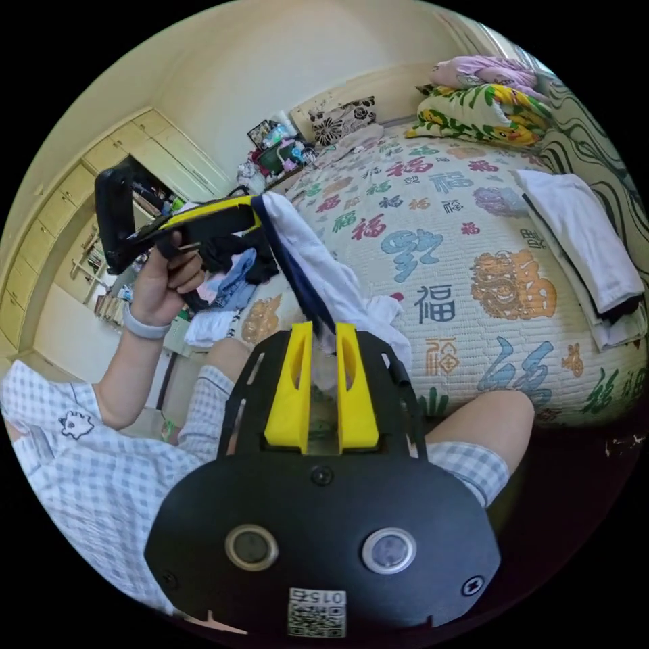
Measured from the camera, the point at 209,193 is 1841 mm away.
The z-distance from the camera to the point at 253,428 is 61 mm.
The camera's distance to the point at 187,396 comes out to 1730 mm.
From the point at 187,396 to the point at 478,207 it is 2625 mm.
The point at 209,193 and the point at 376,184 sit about 2430 mm from each other.
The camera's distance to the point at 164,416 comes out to 1881 mm.
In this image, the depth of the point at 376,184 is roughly 601 mm.
